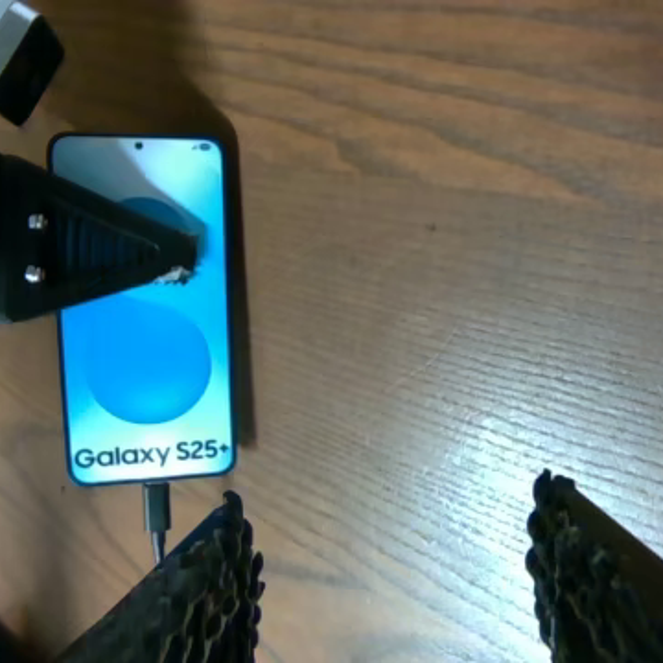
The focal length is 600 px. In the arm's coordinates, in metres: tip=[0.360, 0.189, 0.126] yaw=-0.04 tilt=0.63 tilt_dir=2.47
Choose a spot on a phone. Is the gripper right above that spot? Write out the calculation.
Phone: pixel (150, 352)
Where the gripper would land: (571, 402)
Gap right in the image ~ -0.179 m
Gap up in the image ~ 0.010 m
Image right, in the arm's axes = (cos(yaw), sin(yaw)) = (cos(-0.04), sin(-0.04)) = (0.999, -0.040)
Image up, in the arm's axes = (-sin(yaw), cos(yaw)) = (0.040, 0.999)
Move = gap right * image right + gap up * image up = -0.179 * (0.999, -0.040) + 0.010 * (0.040, 0.999) = (-0.178, 0.017) m
New position = tip + move = (0.360, 0.189) + (-0.178, 0.017) = (0.182, 0.206) m
Length of the move = sqrt((-0.178)**2 + 0.017**2) = 0.179 m
Lined up (within 0.02 m)? 0.179 >= 0.02, so no
